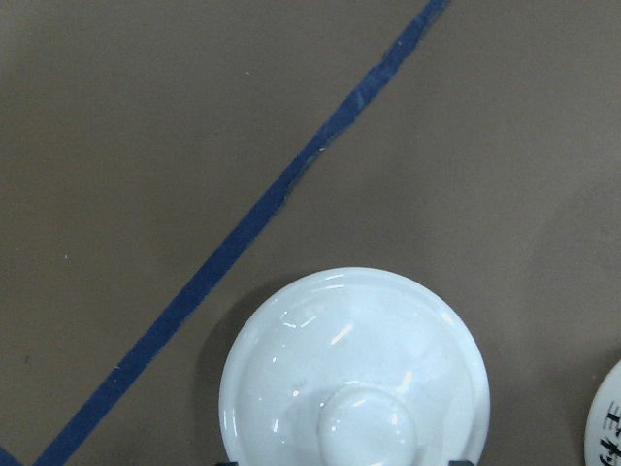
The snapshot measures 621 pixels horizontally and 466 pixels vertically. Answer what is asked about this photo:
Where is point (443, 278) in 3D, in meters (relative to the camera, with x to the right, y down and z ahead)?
(0.058, 0.019, 0.196)

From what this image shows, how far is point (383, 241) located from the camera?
19.6 cm

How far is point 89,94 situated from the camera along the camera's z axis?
0.20 m

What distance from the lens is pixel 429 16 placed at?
0.20 metres

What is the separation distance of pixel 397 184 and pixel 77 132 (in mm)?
142

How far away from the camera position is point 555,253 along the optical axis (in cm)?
19.7

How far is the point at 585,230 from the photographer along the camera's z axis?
19.8 cm

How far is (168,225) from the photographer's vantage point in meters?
0.20

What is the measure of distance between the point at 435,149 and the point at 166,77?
122 millimetres

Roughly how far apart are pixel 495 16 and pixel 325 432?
0.630 ft

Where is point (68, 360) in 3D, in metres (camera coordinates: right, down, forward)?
(-0.104, 0.054, 0.194)

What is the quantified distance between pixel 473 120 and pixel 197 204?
12.7cm

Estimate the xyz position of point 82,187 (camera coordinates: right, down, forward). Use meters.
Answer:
(-0.099, -0.021, 0.197)

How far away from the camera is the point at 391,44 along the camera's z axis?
19.9cm

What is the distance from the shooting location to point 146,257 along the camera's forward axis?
0.20 meters

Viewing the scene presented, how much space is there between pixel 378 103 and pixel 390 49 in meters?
0.03

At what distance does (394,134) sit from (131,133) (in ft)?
0.38

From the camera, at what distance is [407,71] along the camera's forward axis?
199mm
